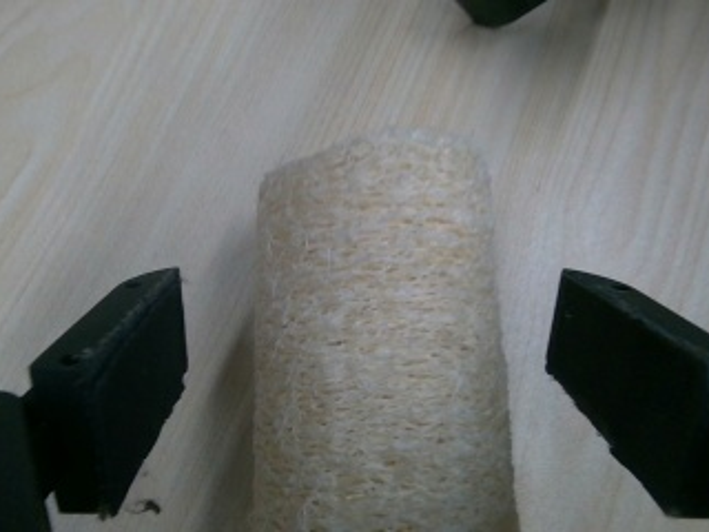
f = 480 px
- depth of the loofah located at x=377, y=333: 7.5cm.
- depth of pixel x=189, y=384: 11.7cm.
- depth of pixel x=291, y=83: 14.1cm.
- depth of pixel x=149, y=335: 7.7cm.
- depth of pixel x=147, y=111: 13.6cm.
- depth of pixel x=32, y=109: 13.2cm.
